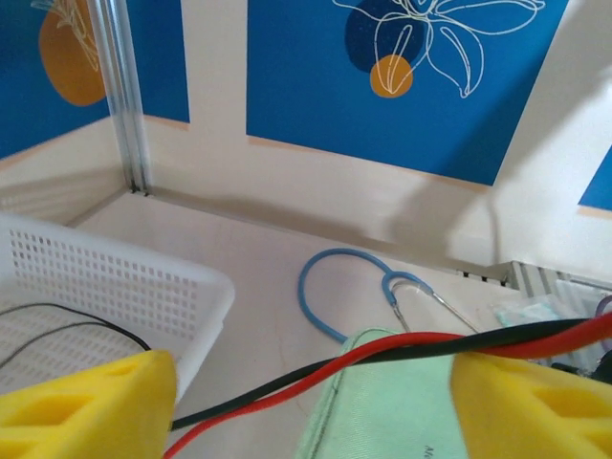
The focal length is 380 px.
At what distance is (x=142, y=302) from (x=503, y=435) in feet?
1.39

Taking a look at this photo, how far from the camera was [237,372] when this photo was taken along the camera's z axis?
418mm

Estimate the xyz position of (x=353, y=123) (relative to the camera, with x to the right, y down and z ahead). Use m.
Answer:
(0.074, -0.167, 0.599)

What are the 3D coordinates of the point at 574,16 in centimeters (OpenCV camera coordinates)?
(32.5, -25.8, 45.3)

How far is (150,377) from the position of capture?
8.3 centimetres

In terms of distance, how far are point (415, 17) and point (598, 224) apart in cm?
41.4

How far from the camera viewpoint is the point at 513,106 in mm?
521

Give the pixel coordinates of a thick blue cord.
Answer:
[302, 287]

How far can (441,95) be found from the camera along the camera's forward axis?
54.1 centimetres

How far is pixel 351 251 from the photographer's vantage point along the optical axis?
0.61 metres

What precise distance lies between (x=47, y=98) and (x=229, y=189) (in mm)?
319

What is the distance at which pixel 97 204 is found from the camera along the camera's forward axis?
694mm

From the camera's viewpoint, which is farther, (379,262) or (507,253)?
(507,253)

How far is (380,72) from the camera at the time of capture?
1.801 feet

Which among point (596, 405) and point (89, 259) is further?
point (89, 259)

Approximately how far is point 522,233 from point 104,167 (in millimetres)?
745

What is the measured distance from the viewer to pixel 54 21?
1.754 ft

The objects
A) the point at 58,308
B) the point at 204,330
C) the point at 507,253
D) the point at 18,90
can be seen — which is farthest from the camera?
the point at 507,253
